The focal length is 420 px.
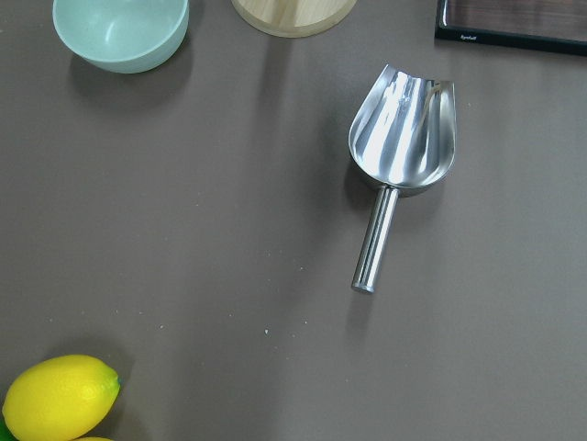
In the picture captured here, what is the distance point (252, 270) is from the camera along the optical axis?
1.326 ft

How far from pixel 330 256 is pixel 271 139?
13.4 centimetres

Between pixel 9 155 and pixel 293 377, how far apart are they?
36.7 centimetres

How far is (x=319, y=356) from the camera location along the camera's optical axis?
38.4cm

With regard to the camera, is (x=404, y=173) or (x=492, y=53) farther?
(x=492, y=53)

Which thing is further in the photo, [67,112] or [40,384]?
[67,112]

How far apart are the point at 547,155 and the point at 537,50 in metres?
0.118

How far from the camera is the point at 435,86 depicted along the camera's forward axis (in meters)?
0.417

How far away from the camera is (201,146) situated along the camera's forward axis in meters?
0.436

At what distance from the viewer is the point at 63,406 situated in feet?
1.086

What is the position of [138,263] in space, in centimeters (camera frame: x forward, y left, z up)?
(41.0, 15.1, -4.3)

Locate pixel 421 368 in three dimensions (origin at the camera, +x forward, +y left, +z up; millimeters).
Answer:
(378, -113, -133)

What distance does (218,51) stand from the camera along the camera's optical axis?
0.461 m

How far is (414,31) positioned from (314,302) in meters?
0.307

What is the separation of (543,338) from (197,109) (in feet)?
1.308

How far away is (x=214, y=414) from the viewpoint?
37.6 cm

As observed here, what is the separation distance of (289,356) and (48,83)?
38.6cm

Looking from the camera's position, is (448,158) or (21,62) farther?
(21,62)

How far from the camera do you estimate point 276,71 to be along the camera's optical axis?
1.484ft

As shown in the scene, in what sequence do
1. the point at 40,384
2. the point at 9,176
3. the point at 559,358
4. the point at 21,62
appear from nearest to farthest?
the point at 40,384 < the point at 559,358 < the point at 9,176 < the point at 21,62

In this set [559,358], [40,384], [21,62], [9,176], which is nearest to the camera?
[40,384]

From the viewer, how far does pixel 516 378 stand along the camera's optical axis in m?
0.372

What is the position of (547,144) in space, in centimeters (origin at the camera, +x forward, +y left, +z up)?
(42.1, -25.1, 7.4)
